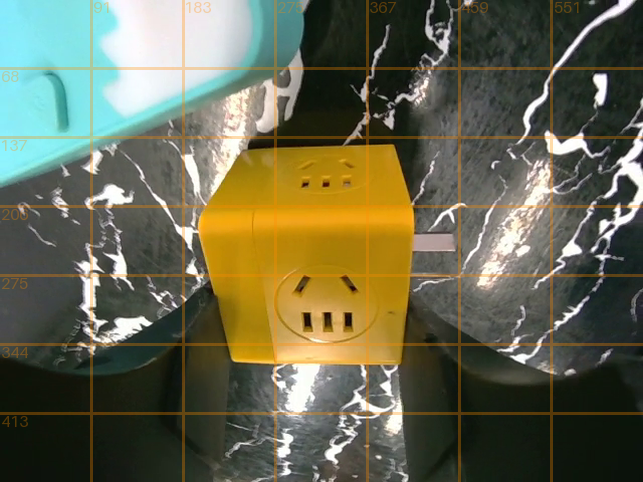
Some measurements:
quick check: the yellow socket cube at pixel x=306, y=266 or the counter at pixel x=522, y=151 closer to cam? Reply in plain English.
It's the yellow socket cube.
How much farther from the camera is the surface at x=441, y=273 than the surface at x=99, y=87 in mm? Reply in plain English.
79 mm more distance.
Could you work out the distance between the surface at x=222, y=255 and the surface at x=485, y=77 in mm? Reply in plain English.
108 mm or so.
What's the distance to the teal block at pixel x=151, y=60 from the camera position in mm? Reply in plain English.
Estimated at 95 mm.
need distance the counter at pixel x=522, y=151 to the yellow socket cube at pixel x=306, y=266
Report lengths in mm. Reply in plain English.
~99 mm
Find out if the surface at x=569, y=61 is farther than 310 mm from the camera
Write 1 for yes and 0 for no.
0
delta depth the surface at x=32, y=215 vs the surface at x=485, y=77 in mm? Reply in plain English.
40 mm.
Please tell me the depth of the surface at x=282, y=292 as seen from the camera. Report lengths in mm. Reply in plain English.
The depth is 117 mm.
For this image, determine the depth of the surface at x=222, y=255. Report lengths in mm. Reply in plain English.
The camera is 113 mm from the surface at x=222, y=255.
